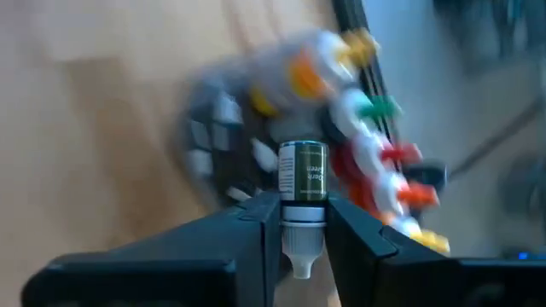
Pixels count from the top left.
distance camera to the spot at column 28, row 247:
6 in
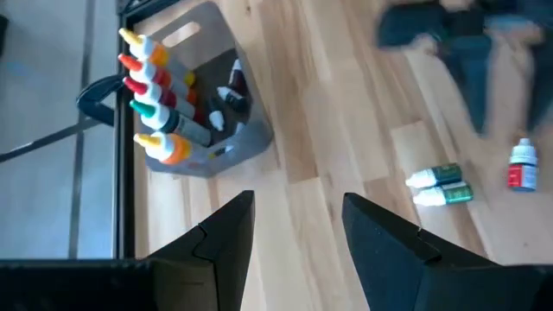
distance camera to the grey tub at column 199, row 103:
16 in
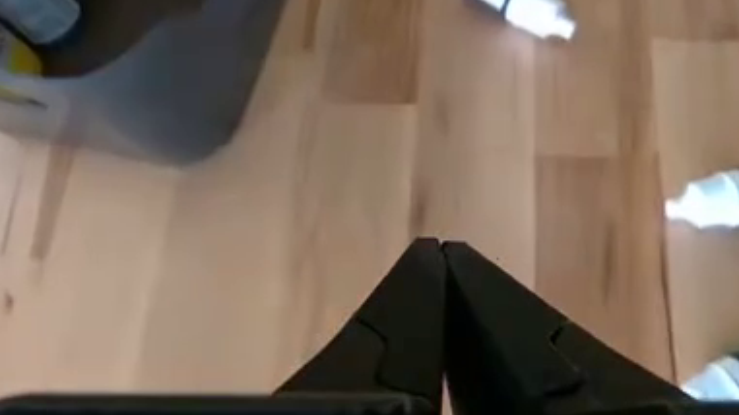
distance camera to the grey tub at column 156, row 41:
7 in
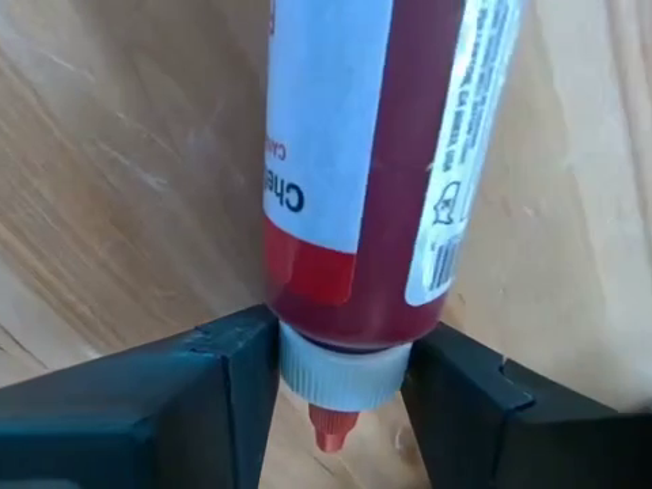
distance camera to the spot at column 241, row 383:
3 in
